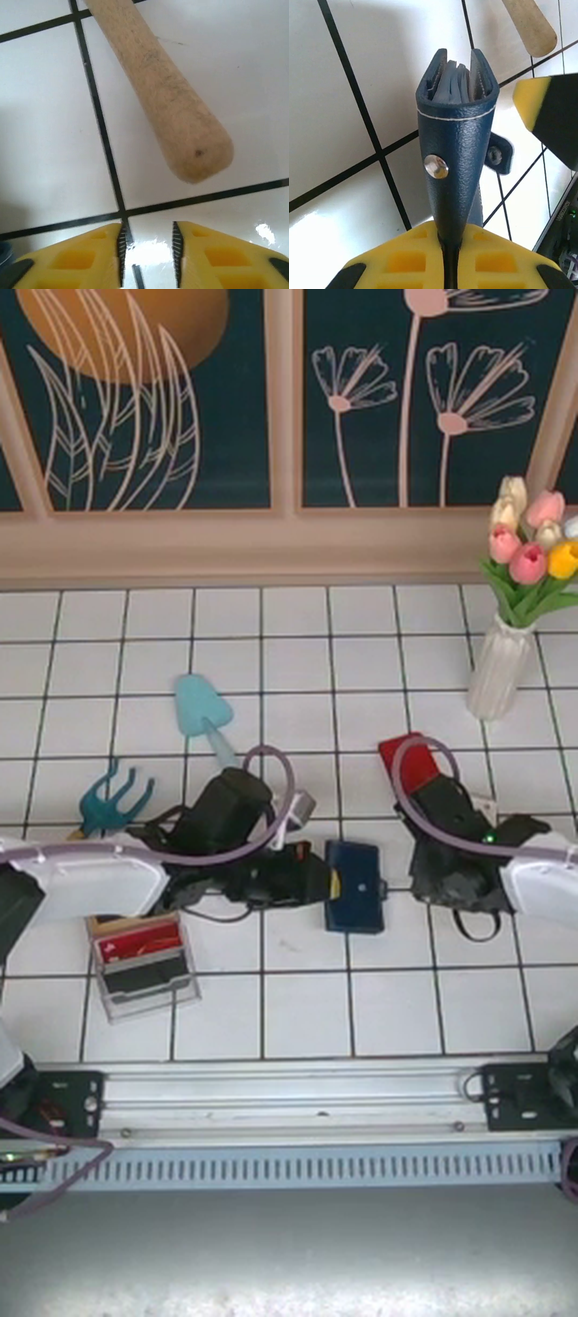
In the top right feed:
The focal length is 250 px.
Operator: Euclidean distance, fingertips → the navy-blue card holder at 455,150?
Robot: approximately 5.0 cm
